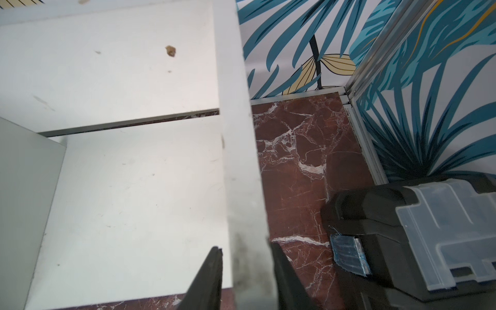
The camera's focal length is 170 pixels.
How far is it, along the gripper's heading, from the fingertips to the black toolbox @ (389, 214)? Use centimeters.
10.1 cm
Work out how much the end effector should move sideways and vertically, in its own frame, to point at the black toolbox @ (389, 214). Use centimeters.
18.1 cm to the right / 7.3 cm down
